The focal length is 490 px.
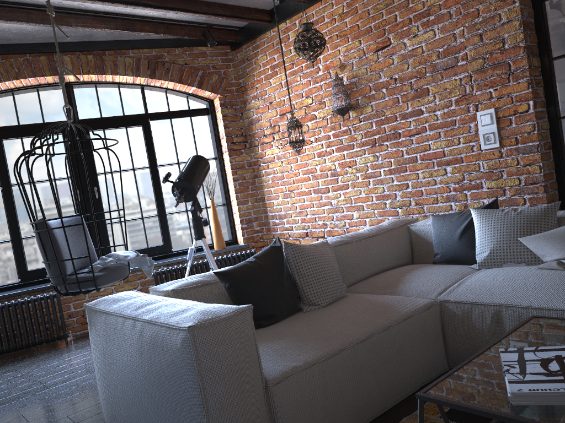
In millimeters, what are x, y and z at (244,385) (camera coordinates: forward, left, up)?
(1639, 128, -574)

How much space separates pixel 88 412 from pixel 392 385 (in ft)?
5.46

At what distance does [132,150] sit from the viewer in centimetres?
4103

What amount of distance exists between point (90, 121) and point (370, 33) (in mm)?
2881

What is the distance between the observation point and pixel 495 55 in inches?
124

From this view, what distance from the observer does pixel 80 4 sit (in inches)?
151

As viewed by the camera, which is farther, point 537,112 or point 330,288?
point 537,112

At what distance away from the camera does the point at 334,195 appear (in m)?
4.44

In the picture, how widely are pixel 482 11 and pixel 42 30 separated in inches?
139

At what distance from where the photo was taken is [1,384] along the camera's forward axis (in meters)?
3.46

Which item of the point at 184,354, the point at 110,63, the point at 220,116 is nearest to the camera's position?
the point at 184,354

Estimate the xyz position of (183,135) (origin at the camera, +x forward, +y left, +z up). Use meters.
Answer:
(41.92, 8.49, 6.82)

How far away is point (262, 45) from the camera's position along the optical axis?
4.85 metres

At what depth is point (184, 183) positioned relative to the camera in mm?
4059

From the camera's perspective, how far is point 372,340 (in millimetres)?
2093

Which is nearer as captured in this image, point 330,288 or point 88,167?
point 330,288

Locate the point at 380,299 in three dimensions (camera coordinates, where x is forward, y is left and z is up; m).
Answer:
(2.52, -0.51, -0.44)

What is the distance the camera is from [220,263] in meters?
4.93

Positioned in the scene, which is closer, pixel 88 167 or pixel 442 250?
pixel 442 250

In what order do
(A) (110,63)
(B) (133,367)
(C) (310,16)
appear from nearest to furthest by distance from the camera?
(B) (133,367) < (C) (310,16) < (A) (110,63)

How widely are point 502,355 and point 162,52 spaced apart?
4.48 meters

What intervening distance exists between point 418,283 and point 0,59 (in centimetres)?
411

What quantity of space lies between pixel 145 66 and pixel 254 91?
110cm
